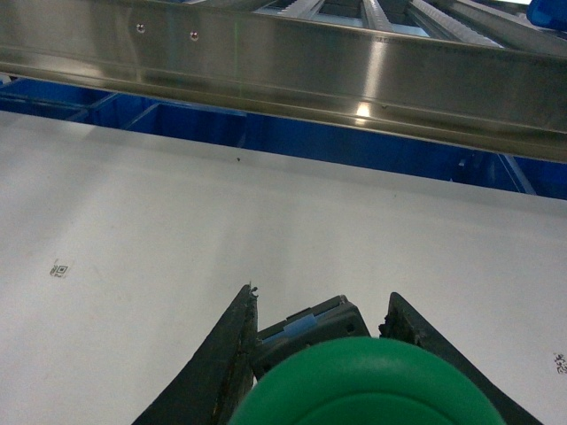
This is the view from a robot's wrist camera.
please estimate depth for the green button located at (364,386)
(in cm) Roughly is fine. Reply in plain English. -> The z-distance from the camera to the green button located at (364,386) is 5 cm.
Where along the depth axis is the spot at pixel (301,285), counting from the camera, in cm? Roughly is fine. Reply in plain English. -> The spot at pixel (301,285) has a depth from the camera of 34 cm.
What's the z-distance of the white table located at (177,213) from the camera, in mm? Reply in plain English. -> From the lens, the white table located at (177,213) is about 388 mm away.
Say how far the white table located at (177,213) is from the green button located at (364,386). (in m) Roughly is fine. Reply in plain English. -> Measured point to point, the white table located at (177,213) and the green button located at (364,386) are 0.36 m apart.
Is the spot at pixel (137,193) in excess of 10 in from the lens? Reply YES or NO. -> YES.
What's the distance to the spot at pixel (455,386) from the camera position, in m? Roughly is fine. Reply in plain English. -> Along the camera's viewing axis, the spot at pixel (455,386) is 0.06 m out.
